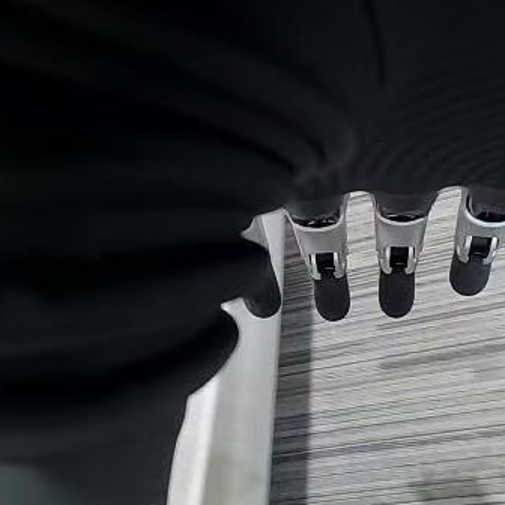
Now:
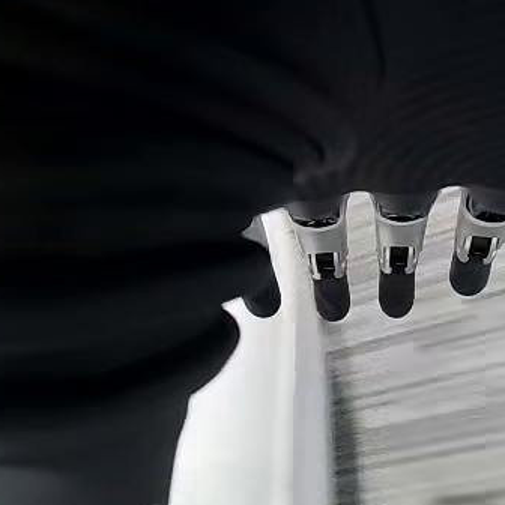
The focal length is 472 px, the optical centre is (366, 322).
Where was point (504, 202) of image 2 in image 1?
on the gripper
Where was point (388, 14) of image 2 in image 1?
on the gripper
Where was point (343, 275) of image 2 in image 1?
on the gripper
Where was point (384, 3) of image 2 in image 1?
on the gripper
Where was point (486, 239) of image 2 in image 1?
on the gripper
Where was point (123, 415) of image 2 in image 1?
on the gripper
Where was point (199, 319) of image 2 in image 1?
on the gripper
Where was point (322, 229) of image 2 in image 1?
on the gripper
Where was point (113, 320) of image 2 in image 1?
on the gripper
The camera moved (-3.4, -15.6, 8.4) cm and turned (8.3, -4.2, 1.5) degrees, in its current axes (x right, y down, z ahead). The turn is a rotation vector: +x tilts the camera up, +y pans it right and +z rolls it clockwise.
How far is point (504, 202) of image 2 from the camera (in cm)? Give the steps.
Match in image 1: it moves with the camera, so can't triangulate
Depth by eye ≈ 10.7 cm
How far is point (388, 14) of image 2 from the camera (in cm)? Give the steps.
Match in image 1: it moves with the camera, so can't triangulate
Depth by eye ≈ 5.1 cm
